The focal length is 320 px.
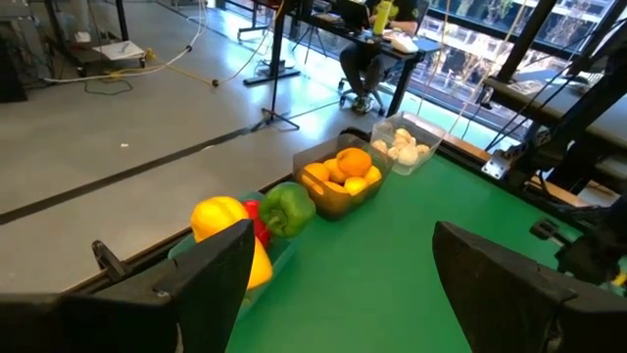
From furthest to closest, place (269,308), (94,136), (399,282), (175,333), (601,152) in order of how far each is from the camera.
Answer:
(94,136) → (601,152) → (399,282) → (269,308) → (175,333)

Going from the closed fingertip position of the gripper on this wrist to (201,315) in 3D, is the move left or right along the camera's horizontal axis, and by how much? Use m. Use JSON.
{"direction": "left", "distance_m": 0.034}

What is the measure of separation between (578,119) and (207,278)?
0.849 metres

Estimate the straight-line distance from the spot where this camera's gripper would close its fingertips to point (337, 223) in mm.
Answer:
506

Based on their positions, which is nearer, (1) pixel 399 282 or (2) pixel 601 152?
(1) pixel 399 282

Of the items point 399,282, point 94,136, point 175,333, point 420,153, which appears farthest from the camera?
point 94,136

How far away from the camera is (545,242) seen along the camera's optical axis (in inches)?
26.74

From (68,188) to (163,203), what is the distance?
493 millimetres

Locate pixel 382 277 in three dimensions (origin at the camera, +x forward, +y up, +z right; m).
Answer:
(0.531, -0.165, 0.111)

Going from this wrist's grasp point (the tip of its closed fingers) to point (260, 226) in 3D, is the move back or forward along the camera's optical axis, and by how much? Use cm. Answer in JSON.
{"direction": "forward", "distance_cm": 35.2}

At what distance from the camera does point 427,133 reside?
36.36 inches

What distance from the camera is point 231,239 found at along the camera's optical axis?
84 mm

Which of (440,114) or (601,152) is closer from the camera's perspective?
(601,152)

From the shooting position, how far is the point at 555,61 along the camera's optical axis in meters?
2.713

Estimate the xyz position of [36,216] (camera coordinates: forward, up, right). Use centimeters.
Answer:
(149.0, -17.4, -132.7)

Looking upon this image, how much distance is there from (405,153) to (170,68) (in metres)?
2.850

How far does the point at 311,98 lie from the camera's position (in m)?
2.984

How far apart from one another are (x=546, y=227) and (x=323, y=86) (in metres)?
2.915

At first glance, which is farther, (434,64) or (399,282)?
(434,64)

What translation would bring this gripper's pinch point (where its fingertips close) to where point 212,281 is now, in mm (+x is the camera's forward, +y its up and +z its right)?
(-40, -4, -33)

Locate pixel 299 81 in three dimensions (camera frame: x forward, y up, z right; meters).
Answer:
(3.228, 0.992, -0.174)

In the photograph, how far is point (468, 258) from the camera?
0.284 ft

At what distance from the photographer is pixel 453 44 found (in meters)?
3.053

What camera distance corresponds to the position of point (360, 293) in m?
0.499

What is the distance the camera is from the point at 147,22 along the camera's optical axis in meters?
3.784

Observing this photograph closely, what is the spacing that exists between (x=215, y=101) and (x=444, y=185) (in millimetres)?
2267

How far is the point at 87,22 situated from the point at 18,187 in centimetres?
173.3
